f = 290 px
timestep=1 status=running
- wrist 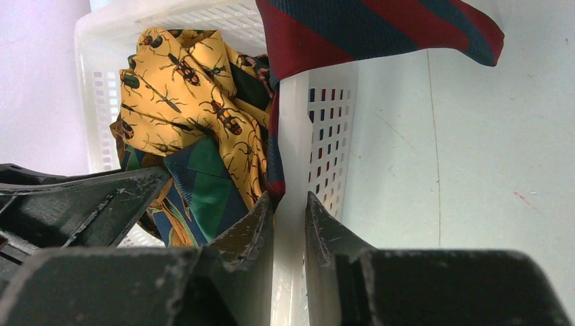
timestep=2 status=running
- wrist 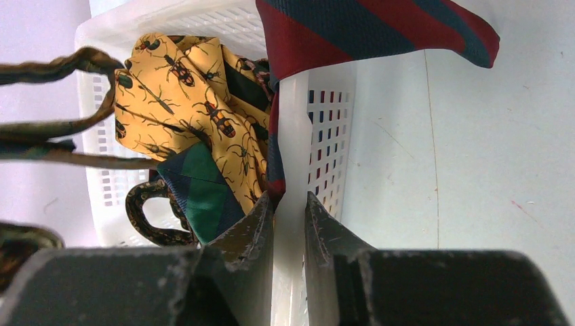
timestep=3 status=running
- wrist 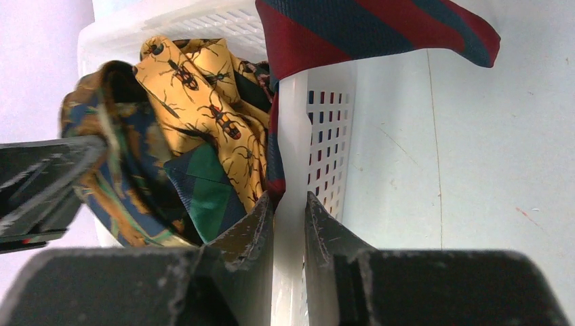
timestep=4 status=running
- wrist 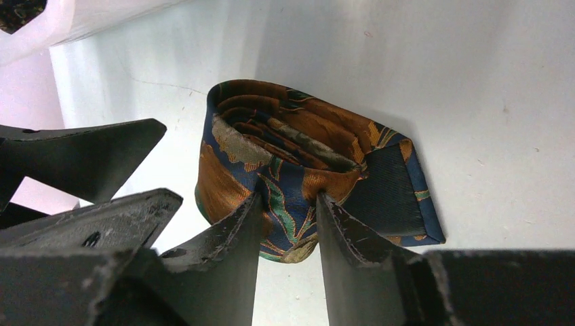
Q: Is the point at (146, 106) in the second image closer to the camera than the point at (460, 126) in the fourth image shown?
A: No
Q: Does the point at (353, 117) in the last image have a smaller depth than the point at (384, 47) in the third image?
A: No
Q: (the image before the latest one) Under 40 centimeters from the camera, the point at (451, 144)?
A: Yes
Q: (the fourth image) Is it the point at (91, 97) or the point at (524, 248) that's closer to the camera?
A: The point at (524, 248)
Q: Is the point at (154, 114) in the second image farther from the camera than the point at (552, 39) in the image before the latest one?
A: Yes
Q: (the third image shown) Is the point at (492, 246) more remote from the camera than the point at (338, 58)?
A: Yes
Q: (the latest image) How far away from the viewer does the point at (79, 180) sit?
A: Roughly 20.3 centimeters
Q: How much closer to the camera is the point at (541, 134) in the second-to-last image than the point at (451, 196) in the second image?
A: 3.2 centimeters
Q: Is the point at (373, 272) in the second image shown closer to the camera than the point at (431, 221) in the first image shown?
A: Yes
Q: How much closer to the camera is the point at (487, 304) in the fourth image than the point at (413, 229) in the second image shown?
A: 16.4 centimeters
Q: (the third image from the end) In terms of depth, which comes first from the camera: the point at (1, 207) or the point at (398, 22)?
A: The point at (398, 22)
